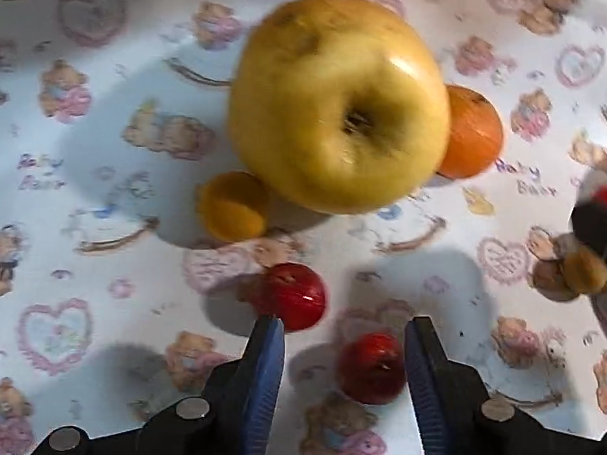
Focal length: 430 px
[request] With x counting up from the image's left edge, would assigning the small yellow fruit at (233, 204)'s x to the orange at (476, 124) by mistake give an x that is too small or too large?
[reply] too small
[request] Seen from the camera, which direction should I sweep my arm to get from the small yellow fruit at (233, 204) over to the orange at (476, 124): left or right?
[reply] right
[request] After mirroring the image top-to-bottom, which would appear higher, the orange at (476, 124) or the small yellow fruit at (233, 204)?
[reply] the small yellow fruit
